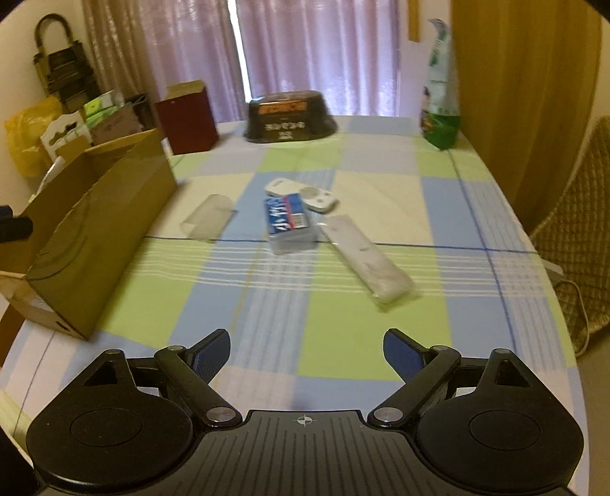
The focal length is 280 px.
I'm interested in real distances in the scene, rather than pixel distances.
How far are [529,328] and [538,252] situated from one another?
0.676 metres

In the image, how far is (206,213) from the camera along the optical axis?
1.414 ft

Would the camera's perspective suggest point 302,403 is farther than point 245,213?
No

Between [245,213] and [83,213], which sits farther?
[245,213]

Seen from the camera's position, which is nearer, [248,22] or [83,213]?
[83,213]

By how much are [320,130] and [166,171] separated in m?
0.325

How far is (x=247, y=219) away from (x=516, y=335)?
0.380 meters

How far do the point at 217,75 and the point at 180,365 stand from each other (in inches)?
67.53

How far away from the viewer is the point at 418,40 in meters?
0.700

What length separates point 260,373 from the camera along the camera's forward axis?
0.822 ft

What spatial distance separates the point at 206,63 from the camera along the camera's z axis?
1.250 m

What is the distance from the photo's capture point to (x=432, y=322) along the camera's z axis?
265mm

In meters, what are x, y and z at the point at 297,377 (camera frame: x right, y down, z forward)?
(-0.006, 0.103, 0.245)

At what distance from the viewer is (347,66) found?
119.8 cm

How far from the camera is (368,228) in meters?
0.368

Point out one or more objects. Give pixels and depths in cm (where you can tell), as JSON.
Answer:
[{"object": "blue-labelled clear case", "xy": [288, 221]}, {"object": "long clear-wrapped pack", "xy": [368, 263]}, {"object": "dark red box", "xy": [187, 120], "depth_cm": 53.2}, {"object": "white remote", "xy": [301, 193], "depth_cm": 41.4}, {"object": "green-white bag", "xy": [440, 103], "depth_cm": 42.7}, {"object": "brown cardboard box", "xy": [99, 229], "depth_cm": 30.7}]

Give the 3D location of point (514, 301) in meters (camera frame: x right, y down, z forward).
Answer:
(0.245, 0.045, 0.263)

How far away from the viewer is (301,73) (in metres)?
1.287
